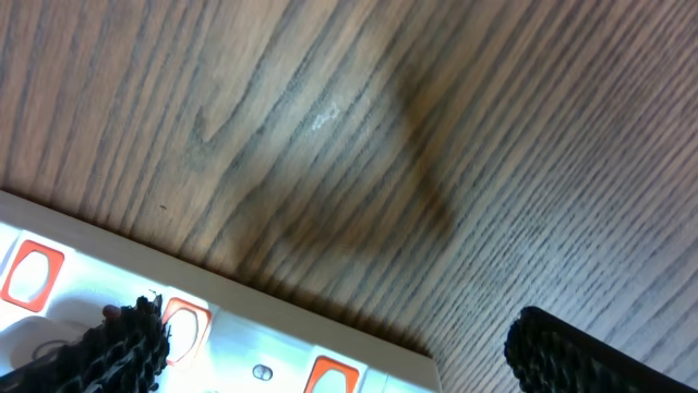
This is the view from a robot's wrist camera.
Q1. Could you work out the distance between the socket near (251,326) and pixel (398,131)? In inches, please.
A1. 3.3 inches

Q2. How far do you reckon pixel (656,190) is from the red switch near (187,325)? In inches, please.
A2. 6.4 inches

Q3. Pixel (119,302) is how far from pixel (55,230)? In inches, please.
A3. 1.5 inches

Q4. How far is the red switch near (187,325) from where the picture was taken? In inches, please.
A4. 4.7 inches

Q5. If I drew a straight line from pixel (187,135) to pixel (254,49), how long would it be? In inches, please.
A5. 1.5 inches

